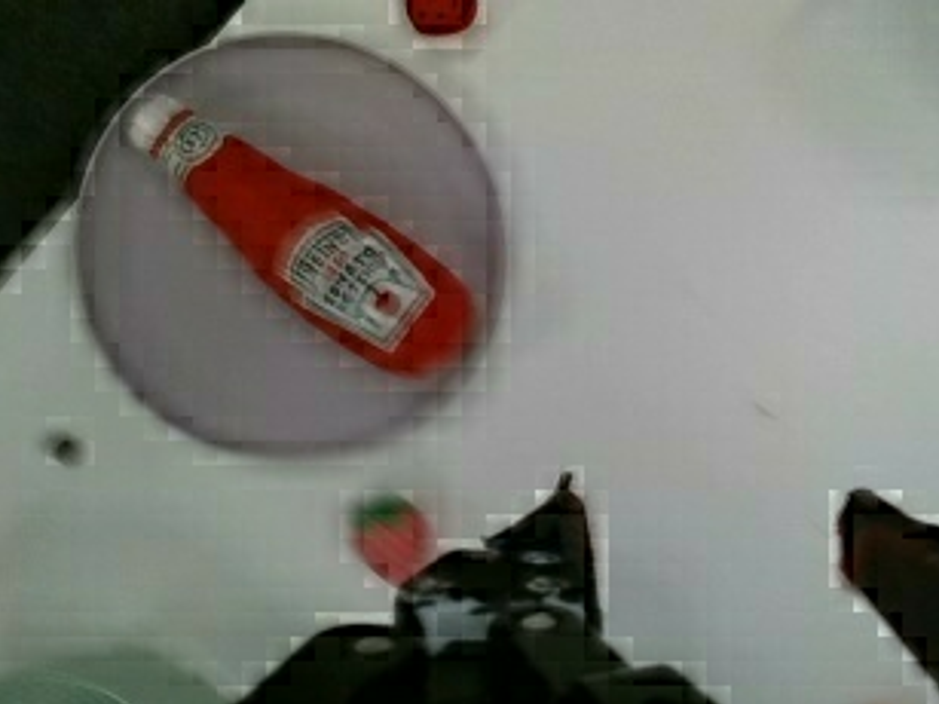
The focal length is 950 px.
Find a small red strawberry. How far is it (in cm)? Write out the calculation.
Position in the image: (393, 534)
Opposite edges: (363, 558), (415, 506)
Span in pixels = √((415 − 363)² + (558 − 506)²) = 74 px
True span ≈ 4.4 cm
Depth = focal length × true span / span in pixels = 950 × 4.4 / 74 = 56.5 cm
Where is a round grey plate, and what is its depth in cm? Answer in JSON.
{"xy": [157, 359], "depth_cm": 57.1}
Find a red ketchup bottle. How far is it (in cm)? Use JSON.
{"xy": [310, 277], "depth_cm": 53.3}
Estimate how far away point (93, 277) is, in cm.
57.3
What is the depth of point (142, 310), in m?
0.57
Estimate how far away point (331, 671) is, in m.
0.10
